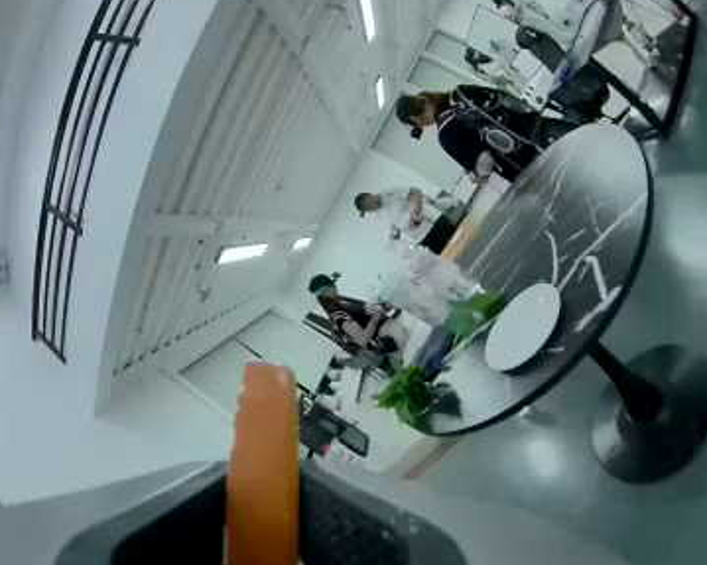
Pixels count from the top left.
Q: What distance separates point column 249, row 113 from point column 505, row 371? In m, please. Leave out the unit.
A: 3.0
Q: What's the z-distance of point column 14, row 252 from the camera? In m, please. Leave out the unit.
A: 2.1
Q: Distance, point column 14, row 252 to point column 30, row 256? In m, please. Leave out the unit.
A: 0.4
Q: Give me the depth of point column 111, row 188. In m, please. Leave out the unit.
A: 1.5
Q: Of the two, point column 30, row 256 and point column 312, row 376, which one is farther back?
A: point column 312, row 376
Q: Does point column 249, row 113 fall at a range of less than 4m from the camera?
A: yes
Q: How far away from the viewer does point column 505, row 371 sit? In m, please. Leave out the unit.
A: 0.5
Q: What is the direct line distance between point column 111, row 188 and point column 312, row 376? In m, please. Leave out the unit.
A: 4.5
